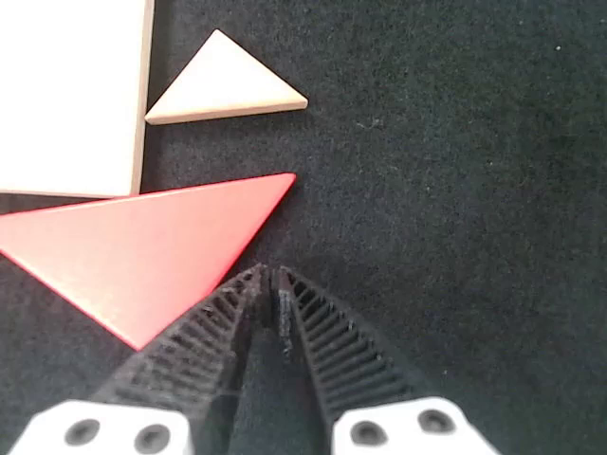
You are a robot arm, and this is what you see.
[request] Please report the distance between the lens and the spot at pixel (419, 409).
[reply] 7.8 centimetres
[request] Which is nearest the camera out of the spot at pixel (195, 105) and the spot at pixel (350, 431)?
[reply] the spot at pixel (350, 431)
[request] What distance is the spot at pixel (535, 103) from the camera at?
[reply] 14.9 centimetres
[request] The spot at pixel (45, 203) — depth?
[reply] 13.2 centimetres
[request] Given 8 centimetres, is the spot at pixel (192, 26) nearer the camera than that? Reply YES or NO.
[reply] NO
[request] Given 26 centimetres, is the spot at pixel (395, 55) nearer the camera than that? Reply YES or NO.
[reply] YES
